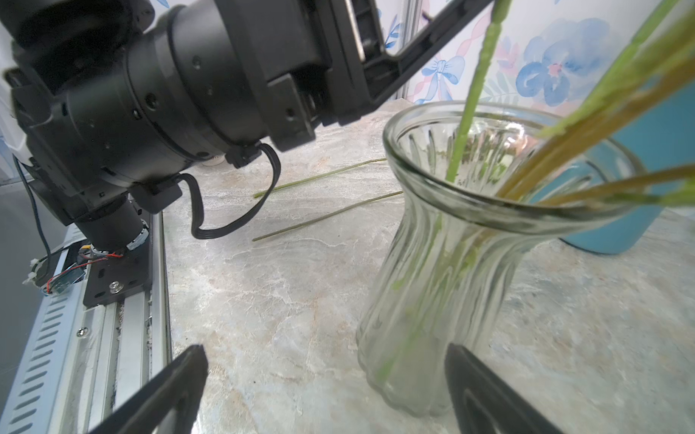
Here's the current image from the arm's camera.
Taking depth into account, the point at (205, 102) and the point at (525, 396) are 322 millimetres apart.
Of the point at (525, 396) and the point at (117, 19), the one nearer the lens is the point at (117, 19).
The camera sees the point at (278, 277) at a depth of 320 millimetres.
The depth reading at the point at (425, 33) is 93 millimetres.
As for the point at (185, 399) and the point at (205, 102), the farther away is the point at (205, 102).
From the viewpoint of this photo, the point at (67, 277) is 290 millimetres away.
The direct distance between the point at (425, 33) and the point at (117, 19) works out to 129 millimetres.
